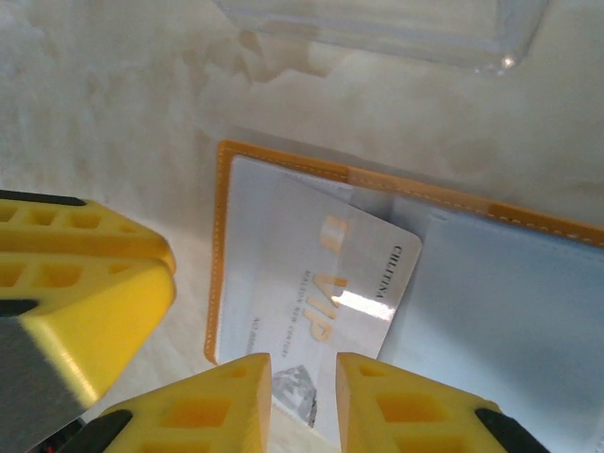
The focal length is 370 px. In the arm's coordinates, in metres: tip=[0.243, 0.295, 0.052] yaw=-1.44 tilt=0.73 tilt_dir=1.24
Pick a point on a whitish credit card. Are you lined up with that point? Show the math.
Whitish credit card: at (330, 283)
Going straight down, the gripper lands at: (366, 329)
Offset right in the image: about -0.013 m
Offset up in the image: about 0.013 m
Image right, in the arm's axes = (cos(yaw), sin(yaw)) = (cos(-1.44), sin(-1.44)) = (0.130, -0.991)
Image up, in the arm's axes = (-sin(yaw), cos(yaw)) = (0.991, 0.130)
Move = offset right * image right + offset up * image up = -0.013 * (0.130, -0.991) + 0.013 * (0.991, 0.130) = (0.011, 0.015) m
New position = tip + move = (0.243, 0.295) + (0.011, 0.015) = (0.254, 0.310) m
Distance to move = sqrt(0.011^2 + 0.015^2) = 0.019 m
Lined up (within 0.02 m)? 0.019 < 0.02, so yes
